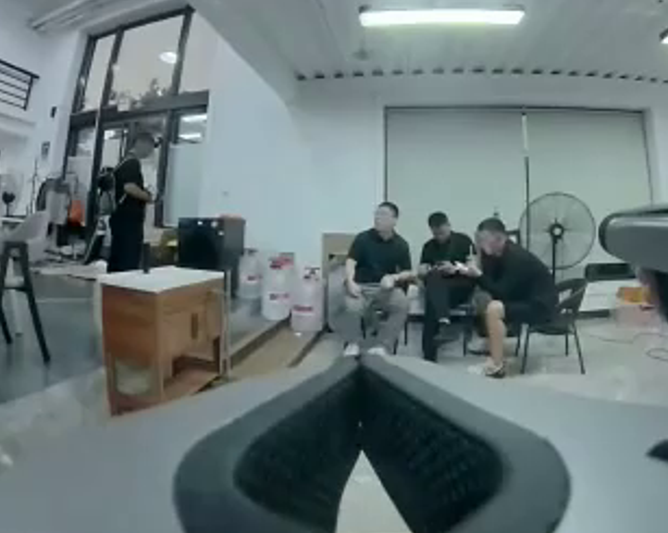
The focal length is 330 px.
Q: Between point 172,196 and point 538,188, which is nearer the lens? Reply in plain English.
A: Comparing point 538,188 with point 172,196, the nearer to the camera is point 538,188.
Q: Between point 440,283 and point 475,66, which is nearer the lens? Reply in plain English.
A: Comparing point 475,66 with point 440,283, the nearer to the camera is point 440,283.
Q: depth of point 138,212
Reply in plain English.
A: Point 138,212 appears at a camera distance of 8.5 feet.
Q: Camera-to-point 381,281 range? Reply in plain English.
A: The range from the camera to point 381,281 is 8.6 feet.
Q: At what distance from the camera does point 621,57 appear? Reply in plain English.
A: The distance between the lens and point 621,57 is 7.4 feet.
